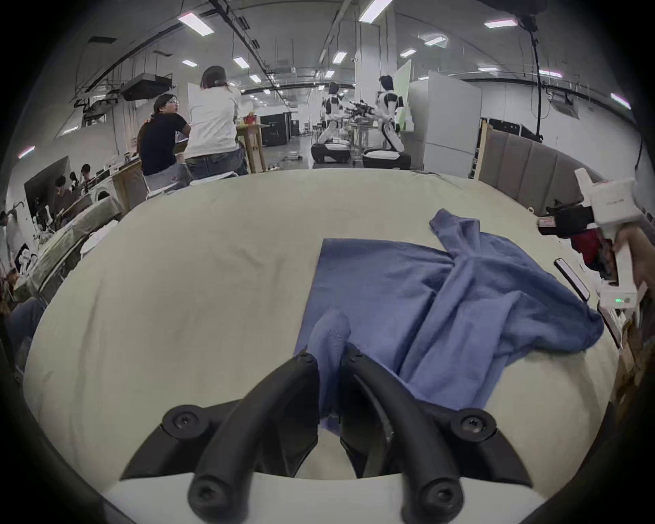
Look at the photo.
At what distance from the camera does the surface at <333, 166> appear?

2.978 meters

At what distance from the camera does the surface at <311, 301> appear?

0.227 meters

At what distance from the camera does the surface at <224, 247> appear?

0.324 meters

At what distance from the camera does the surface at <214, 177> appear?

0.978 meters

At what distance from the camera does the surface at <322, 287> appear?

0.241 meters

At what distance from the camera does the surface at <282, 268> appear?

0.277 meters

